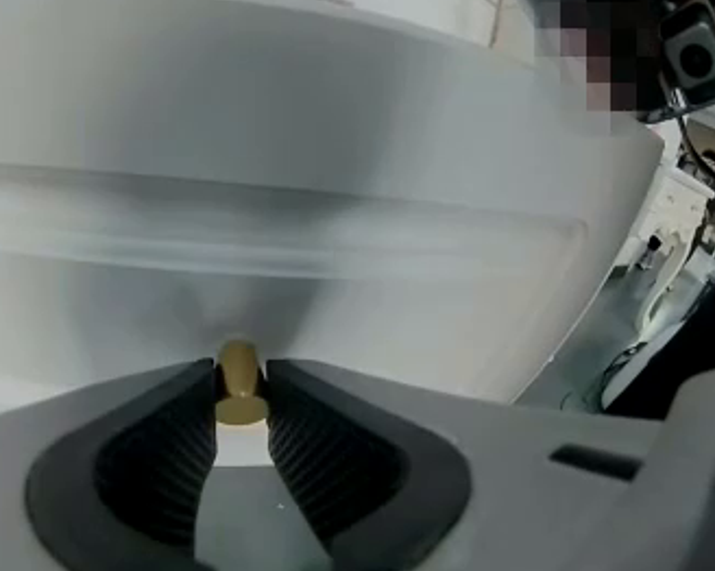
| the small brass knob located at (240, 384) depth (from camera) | 0.109 metres |
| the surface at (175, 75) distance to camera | 0.070 metres |
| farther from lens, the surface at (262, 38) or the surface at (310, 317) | the surface at (310, 317) |
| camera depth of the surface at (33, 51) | 0.047 metres |
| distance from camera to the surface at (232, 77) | 0.077 metres |
